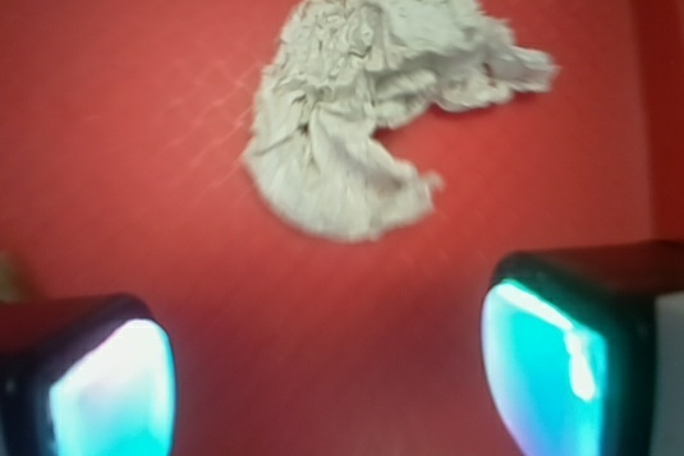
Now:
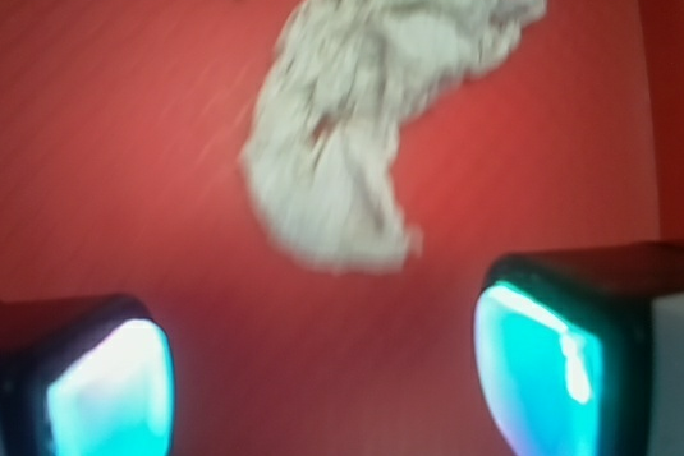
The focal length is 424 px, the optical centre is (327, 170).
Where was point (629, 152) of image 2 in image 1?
[619, 93]
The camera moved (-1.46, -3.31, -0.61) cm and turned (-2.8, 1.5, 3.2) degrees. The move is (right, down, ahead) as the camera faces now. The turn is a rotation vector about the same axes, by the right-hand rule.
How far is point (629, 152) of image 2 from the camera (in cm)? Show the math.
In image 1: (619, 93)
Lens distortion: too large to triangulate
Estimated depth ~ 15.0 cm
